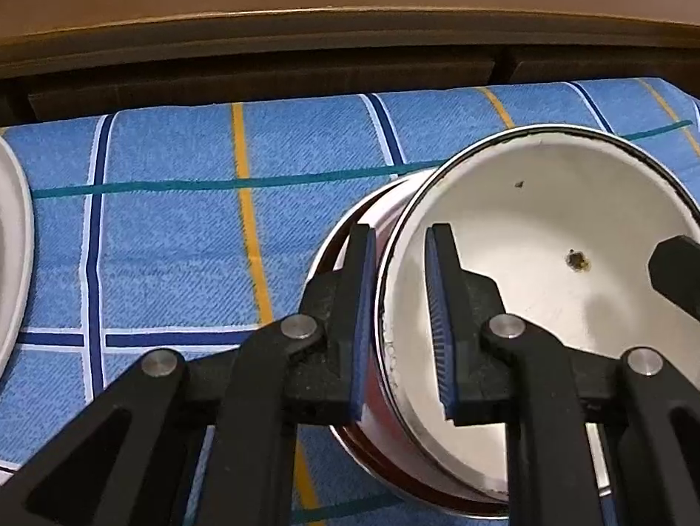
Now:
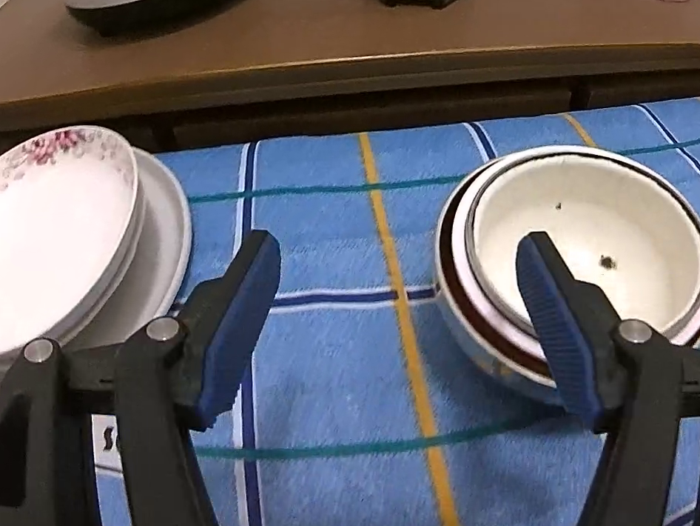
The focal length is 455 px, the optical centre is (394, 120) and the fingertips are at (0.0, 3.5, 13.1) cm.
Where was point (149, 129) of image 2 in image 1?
[1, 97]
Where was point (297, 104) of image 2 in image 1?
[168, 67]
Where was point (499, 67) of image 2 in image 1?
[414, 29]
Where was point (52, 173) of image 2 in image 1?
out of view
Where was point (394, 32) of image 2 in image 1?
out of view
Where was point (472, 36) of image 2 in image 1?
out of view
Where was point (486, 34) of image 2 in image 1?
out of view
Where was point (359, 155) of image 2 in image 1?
[230, 137]
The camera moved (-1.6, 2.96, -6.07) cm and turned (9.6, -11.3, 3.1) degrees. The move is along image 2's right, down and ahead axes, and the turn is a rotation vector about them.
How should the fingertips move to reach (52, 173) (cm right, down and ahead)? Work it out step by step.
Match in image 1: out of view, so can't triangulate
Estimated depth ≈ 24.5 cm
Right of the camera ≈ -23.4 cm
Down from the camera ≈ 3.6 cm
From the fingertips = (right, down, depth) - fingertips = (-23.4, 3.6, 24.5) - (0.0, 3.5, 13.1) = (-23.4, 0.1, 11.4) cm
Between the fingers? no
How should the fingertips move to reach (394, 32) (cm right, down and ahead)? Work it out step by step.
Match in image 1: out of view, so can't triangulate
Estimated depth ≈ 34.7 cm
Right of the camera = (x - centre x) · depth / focal length = (394 - 394) · 34.7 / 455 = 0.0 cm
Down from the camera = (y - centre y) · depth / focal length = (32 - 120) · 34.7 / 455 = -6.7 cm
From the fingertips = (right, down, depth) - fingertips = (0.0, -6.7, 34.7) - (0.0, 3.5, 13.1) = (0.0, -10.2, 21.6) cm
Between the fingers? no
